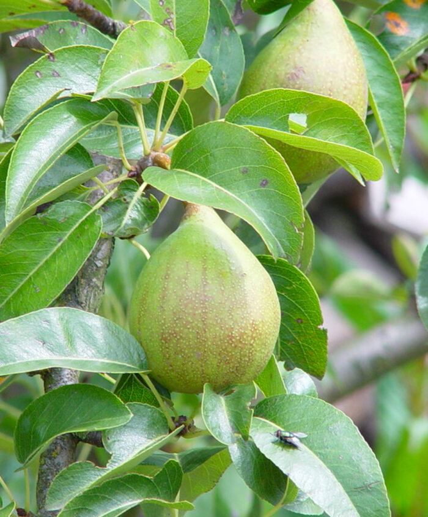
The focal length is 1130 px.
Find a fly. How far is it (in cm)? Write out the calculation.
Position in the image: (290, 437)
Edge pixels: (274, 434), (305, 437)
Size in pixels = √((305 - 274)² + (437 - 434)²) = 31 px
Actual size ≈ 1.1 cm
Depth = focal length · actual size / size in pixels = 1130 · 1.1 / 31 = 40.1 cm
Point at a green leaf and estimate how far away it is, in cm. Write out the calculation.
Position in the image: (236, 182)
Edge pixels: (178, 144), (301, 224)
Size in pixels = √((301 - 178)² + (224 - 144)²) = 147 px
Actual size ≈ 5.0 cm
Depth = focal length · actual size / size in pixels = 1130 · 5.0 / 147 = 38.4 cm
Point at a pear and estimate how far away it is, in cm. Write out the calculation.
Position in the image: (204, 306)
Edge pixels: (199, 205), (215, 389)
Size in pixels = √((215 - 199)² + (389 - 205)²) = 185 px
Actual size ≈ 6.4 cm
Depth = focal length · actual size / size in pixels = 1130 · 6.4 / 185 = 39.1 cm
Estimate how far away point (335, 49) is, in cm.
44.8
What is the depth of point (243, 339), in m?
0.392
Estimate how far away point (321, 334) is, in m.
0.452
